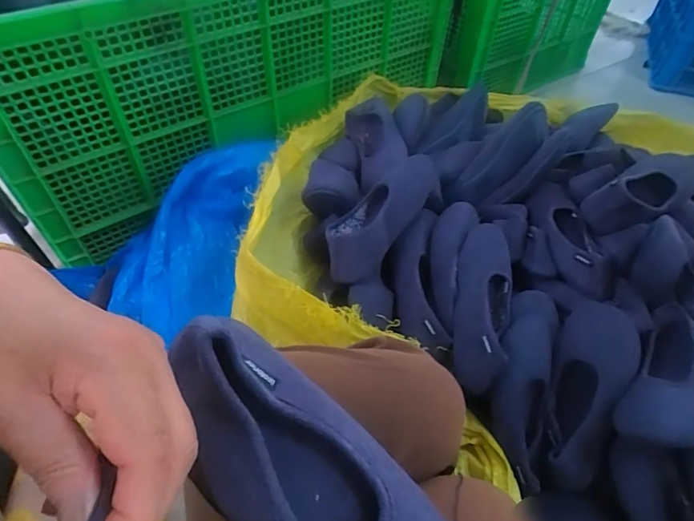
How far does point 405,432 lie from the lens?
1.073 feet

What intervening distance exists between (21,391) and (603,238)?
0.795m

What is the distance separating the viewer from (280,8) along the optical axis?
83.3cm

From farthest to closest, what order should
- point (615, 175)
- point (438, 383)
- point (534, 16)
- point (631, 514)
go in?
point (534, 16) > point (615, 175) > point (631, 514) > point (438, 383)

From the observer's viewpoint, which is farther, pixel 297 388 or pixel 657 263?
pixel 657 263

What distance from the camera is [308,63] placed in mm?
959

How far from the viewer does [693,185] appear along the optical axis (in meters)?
0.792

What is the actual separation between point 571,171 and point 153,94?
2.619ft

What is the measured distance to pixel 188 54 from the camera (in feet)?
2.580

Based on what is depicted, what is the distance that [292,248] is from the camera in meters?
0.770

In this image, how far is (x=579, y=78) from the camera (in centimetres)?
172.5

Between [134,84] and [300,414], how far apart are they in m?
0.708

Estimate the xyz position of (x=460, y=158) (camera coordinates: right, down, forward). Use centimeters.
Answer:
(21.7, -19.5, 86.1)

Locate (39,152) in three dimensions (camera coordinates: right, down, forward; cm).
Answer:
(-50.5, -17.7, 74.0)

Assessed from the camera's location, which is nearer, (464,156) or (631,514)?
(631,514)

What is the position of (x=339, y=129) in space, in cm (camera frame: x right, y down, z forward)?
(-1.6, -27.4, 94.4)

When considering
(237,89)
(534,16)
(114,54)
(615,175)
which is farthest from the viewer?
(534,16)

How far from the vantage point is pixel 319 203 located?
73.2cm

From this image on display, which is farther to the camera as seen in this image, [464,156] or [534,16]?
[534,16]

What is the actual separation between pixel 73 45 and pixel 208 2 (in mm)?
222

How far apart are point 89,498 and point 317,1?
0.918 metres

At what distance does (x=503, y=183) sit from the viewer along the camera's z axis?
2.825 feet

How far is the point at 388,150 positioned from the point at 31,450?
0.761 metres
